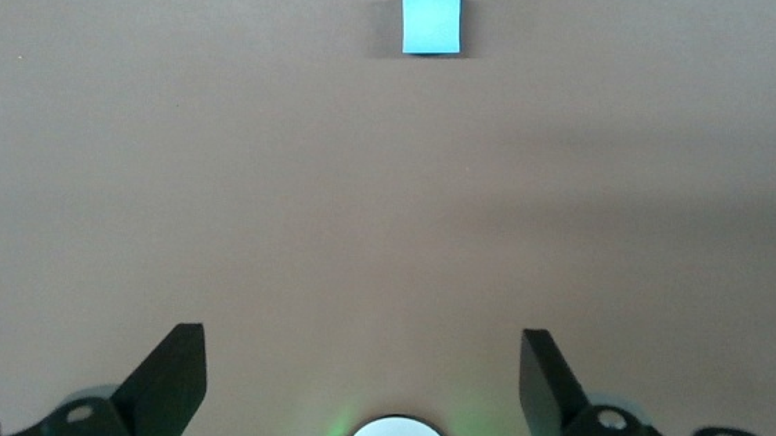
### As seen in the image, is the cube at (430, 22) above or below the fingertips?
above

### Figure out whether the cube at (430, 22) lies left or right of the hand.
right

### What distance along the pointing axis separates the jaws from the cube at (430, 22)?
40.1 centimetres

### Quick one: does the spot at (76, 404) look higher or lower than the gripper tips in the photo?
lower

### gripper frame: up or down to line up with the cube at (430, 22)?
up

